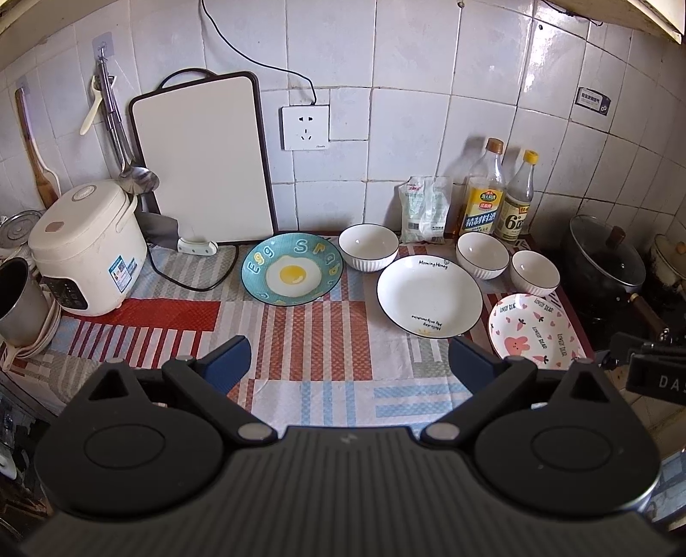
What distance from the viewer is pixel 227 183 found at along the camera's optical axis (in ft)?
1.980

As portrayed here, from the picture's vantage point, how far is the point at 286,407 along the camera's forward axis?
0.448 m

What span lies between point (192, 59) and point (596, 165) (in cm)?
95.1

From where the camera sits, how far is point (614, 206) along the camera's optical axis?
0.699m

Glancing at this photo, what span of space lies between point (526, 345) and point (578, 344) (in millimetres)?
141

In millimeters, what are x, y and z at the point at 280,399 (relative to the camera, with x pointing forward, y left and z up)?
(457, 101, -208)

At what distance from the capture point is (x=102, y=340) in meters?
0.501

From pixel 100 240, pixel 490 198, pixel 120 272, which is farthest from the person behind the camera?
pixel 490 198

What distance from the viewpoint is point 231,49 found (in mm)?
445

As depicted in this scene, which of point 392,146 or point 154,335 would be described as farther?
point 392,146

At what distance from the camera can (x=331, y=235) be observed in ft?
2.420

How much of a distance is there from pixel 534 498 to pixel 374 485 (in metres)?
0.029

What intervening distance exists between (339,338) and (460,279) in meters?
0.271

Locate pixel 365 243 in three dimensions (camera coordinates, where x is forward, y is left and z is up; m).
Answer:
(0.665, -0.040, 0.046)

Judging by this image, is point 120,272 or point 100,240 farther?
point 120,272

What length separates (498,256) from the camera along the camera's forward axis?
63.3cm

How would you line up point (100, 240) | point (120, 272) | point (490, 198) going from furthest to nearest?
1. point (490, 198)
2. point (120, 272)
3. point (100, 240)

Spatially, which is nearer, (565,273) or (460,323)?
(460,323)

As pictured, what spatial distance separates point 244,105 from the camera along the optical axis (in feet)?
1.662

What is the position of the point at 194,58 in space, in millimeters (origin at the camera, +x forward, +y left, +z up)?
(443, 274, 375)

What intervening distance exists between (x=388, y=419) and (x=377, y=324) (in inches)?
6.92

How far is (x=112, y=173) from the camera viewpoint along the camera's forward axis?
22.60 inches

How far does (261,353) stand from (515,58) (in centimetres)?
72.4
